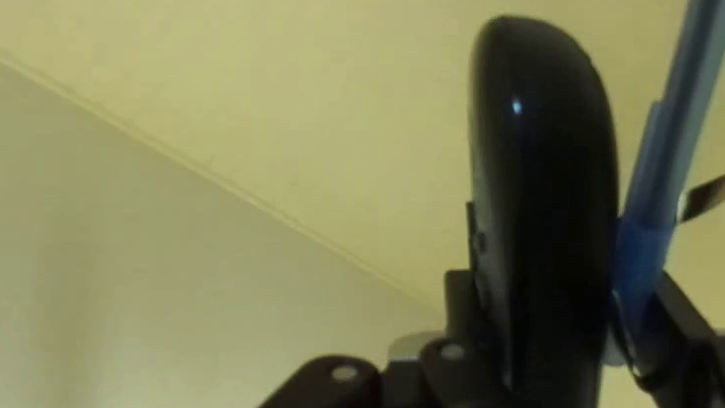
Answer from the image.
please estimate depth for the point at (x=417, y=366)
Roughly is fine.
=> 13 cm.
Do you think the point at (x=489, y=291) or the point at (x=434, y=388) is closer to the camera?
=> The point at (x=434, y=388).
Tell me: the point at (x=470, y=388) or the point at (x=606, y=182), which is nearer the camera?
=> The point at (x=470, y=388).
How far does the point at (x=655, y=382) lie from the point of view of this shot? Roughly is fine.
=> 14 cm.
